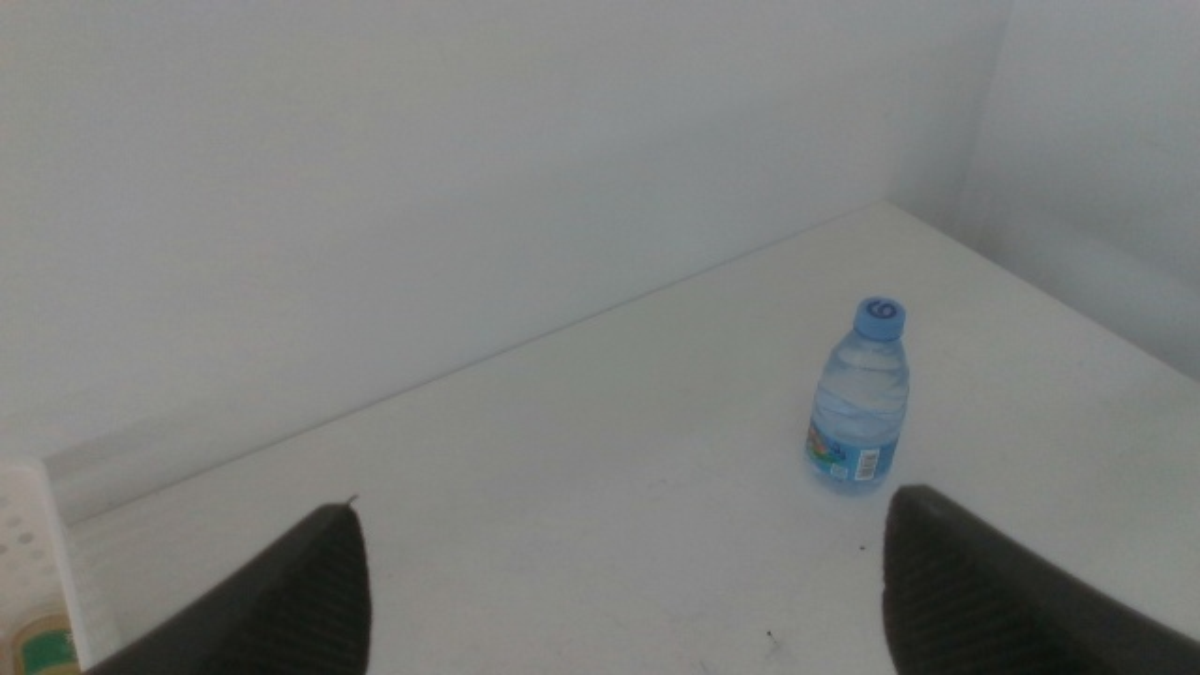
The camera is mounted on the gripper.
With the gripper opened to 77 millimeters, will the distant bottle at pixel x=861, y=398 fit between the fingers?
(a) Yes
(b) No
a
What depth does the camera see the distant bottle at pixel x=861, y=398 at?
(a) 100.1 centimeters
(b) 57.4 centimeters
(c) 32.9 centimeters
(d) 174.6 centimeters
b
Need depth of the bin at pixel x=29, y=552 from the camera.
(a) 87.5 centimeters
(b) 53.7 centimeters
b
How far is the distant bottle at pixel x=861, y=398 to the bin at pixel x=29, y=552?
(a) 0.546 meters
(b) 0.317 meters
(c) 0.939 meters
a
